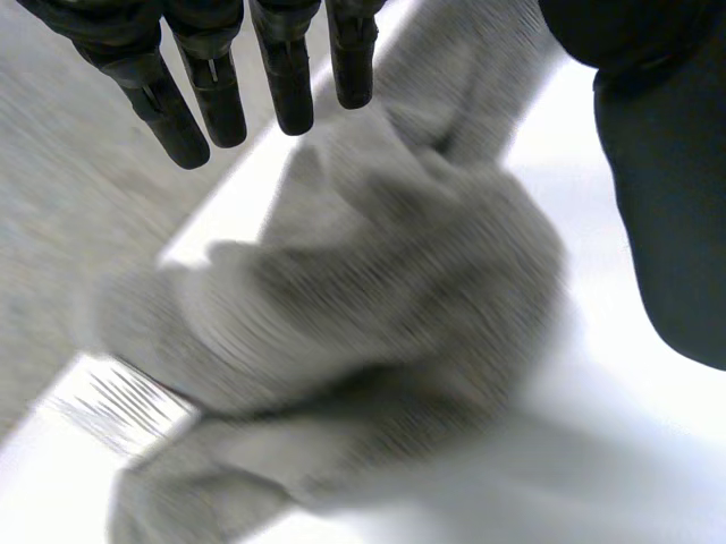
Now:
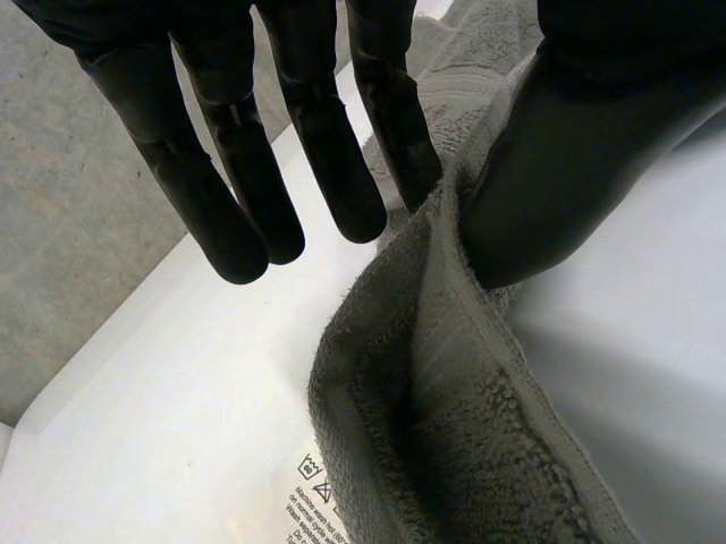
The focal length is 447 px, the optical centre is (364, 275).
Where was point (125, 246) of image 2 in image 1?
[2, 384]
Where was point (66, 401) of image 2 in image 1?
out of view
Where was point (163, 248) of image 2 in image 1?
[48, 379]
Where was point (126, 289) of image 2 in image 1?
[6, 429]
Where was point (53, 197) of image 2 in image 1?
out of view
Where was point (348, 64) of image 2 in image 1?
[224, 179]
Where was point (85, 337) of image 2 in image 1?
out of view
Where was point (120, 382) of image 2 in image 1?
out of view
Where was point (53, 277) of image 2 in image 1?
out of view
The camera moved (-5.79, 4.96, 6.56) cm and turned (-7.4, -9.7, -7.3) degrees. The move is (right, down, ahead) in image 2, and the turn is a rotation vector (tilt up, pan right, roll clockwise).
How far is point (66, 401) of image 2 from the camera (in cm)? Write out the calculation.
Match in image 1: out of view, so can't triangulate
Depth ≈ 48.8 cm
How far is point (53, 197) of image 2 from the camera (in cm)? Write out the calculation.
Match in image 1: out of view, so can't triangulate
Depth ≈ 55.9 cm
